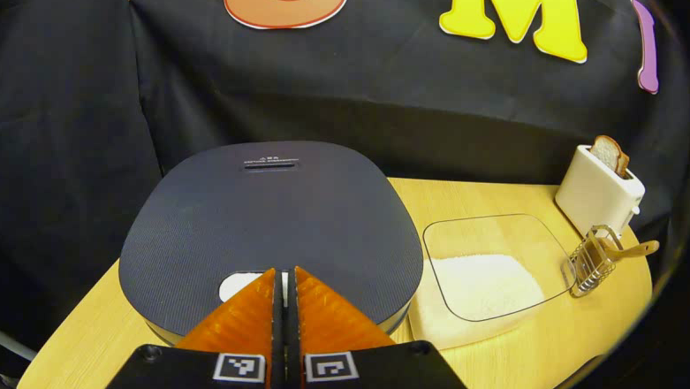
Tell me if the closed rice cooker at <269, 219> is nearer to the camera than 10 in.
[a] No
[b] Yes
[b]
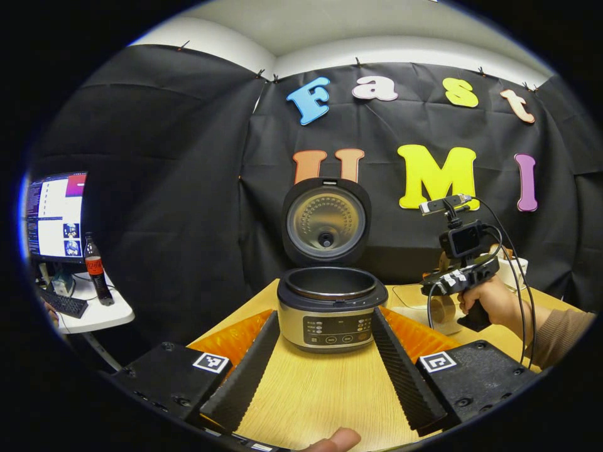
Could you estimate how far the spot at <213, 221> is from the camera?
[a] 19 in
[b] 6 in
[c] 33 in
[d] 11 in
[c]
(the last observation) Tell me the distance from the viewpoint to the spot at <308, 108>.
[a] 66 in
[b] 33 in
[b]
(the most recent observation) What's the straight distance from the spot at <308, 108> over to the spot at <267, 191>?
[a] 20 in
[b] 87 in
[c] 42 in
[a]
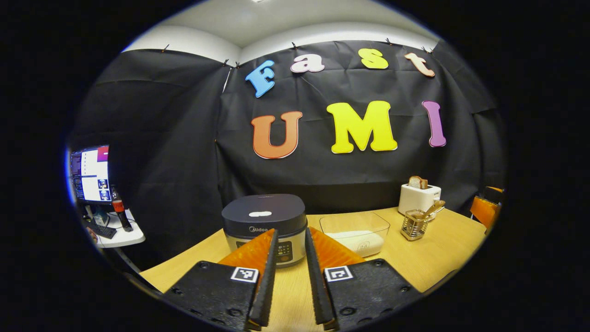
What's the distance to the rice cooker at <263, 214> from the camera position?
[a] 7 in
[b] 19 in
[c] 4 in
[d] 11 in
[d]
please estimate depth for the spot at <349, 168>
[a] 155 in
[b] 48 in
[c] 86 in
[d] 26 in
[d]
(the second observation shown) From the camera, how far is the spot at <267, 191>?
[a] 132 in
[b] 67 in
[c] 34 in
[c]
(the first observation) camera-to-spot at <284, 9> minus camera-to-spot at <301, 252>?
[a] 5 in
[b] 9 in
[b]
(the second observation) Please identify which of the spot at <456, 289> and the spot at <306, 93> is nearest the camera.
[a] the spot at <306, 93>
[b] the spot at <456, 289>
[b]
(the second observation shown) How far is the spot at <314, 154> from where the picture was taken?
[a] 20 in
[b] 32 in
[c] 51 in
[b]
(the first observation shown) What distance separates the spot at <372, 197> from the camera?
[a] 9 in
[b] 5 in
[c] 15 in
[a]
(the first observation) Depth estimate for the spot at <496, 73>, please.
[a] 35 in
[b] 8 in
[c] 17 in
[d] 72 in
[c]
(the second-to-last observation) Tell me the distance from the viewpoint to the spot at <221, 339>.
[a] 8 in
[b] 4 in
[b]
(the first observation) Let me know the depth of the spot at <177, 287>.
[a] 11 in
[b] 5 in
[b]
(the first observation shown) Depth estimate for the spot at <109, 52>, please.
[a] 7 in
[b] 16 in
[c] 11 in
[b]
